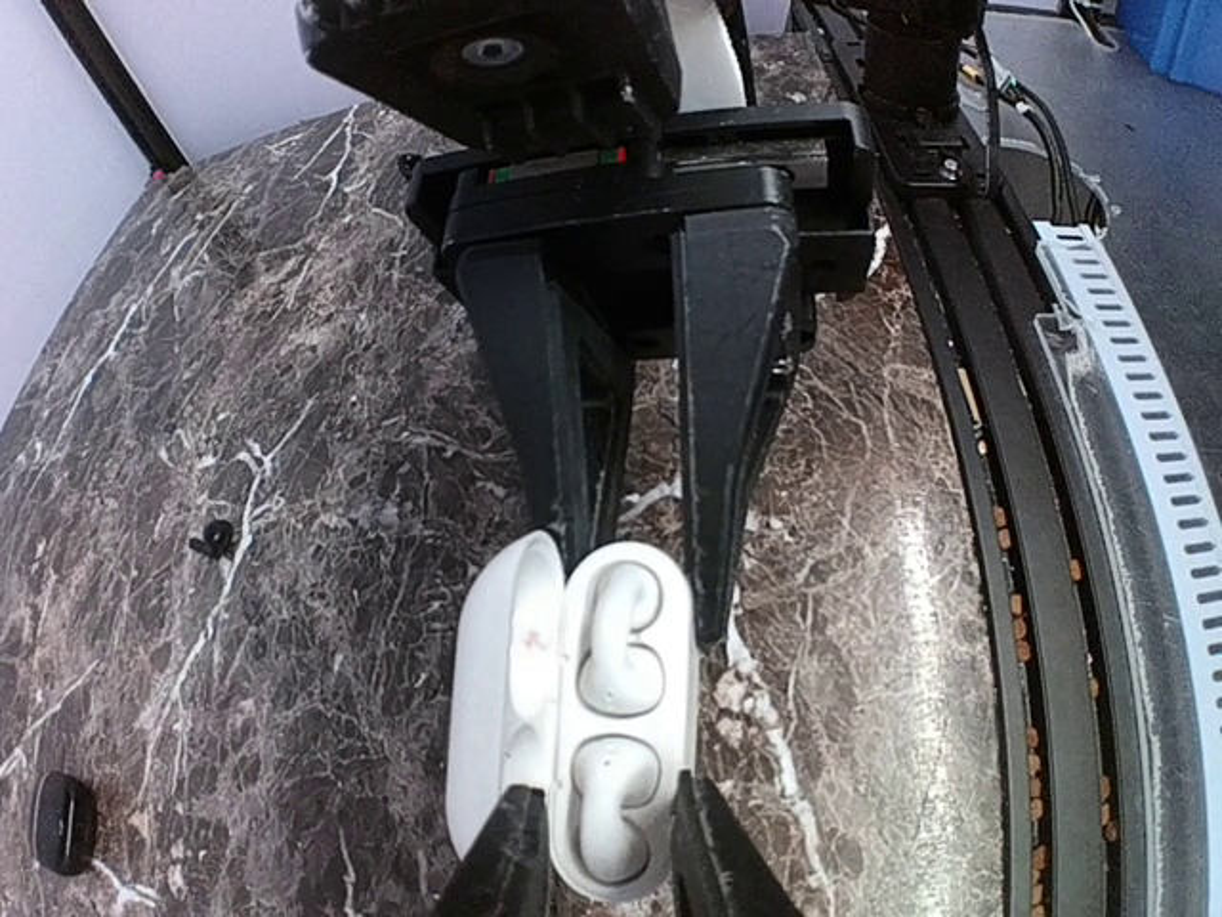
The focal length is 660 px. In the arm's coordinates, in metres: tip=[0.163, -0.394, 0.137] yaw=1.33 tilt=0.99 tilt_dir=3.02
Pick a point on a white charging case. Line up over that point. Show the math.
White charging case: pixel (562, 663)
Where the gripper would land: (616, 810)
Gap right in the image ≈ -0.009 m
Gap up in the image ≈ 0.026 m
Image right, in the arm's axes = (cos(yaw), sin(yaw)) = (cos(1.33), sin(1.33)) = (0.238, 0.971)
Image up, in the arm's axes = (-sin(yaw), cos(yaw)) = (-0.971, 0.238)
Move = gap right × image right + gap up × image up = -0.009 × (0.238, 0.971) + 0.026 × (-0.971, 0.238) = (-0.027, -0.003) m
New position = tip + move = (0.163, -0.394) + (-0.027, -0.003) = (0.136, -0.397) m
Distance to move = √((-0.027)² + (-0.003)²) = 0.027 m
Lined up to begin with (within 0.02 m)? 0.027 ≥ 0.02, so no
